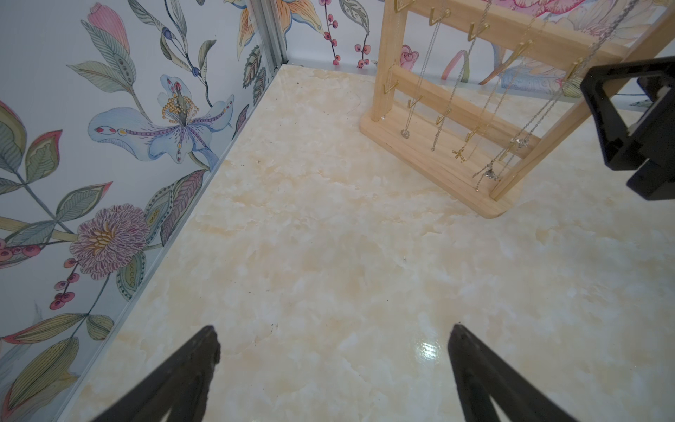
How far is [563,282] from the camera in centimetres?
27.3

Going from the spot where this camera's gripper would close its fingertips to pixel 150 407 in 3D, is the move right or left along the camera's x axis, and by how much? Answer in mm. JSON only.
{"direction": "left", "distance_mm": 49}

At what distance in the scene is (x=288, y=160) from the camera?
1.254ft

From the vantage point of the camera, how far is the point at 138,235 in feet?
1.119

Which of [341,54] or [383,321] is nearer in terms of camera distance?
[383,321]

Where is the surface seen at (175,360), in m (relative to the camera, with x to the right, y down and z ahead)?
(-0.050, 0.046, 0.075)

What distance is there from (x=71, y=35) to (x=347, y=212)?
34.9cm

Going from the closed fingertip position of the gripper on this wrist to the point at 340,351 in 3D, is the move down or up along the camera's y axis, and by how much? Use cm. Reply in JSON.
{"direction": "down", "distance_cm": 9.6}

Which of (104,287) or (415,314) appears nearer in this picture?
(415,314)

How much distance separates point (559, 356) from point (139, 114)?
0.565 metres

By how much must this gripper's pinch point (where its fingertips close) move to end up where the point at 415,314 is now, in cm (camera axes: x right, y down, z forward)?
(9.2, 6.5, 17.1)

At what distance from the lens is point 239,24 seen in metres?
0.438

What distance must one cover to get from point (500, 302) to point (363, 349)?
6.38 inches

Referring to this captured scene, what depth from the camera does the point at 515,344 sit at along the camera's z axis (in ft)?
0.813

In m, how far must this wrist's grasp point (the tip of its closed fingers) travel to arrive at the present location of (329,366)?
0.187

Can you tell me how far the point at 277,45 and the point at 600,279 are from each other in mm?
637

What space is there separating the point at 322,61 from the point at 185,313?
20.15 inches

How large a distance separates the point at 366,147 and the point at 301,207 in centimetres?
14.2

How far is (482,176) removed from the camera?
0.334m

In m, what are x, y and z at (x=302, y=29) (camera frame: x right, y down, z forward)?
(-0.066, -0.345, 0.495)

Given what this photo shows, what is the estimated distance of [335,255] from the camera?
304 millimetres

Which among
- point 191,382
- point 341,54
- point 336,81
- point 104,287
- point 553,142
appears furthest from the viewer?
point 341,54

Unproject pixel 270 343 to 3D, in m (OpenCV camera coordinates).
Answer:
(-0.070, 0.143, 0.261)

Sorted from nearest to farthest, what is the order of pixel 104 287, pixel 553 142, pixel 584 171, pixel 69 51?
pixel 553 142 < pixel 69 51 < pixel 104 287 < pixel 584 171

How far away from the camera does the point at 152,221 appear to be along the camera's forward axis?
0.356 meters

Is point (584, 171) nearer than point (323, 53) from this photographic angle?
Yes

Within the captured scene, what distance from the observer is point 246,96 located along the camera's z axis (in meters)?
0.496
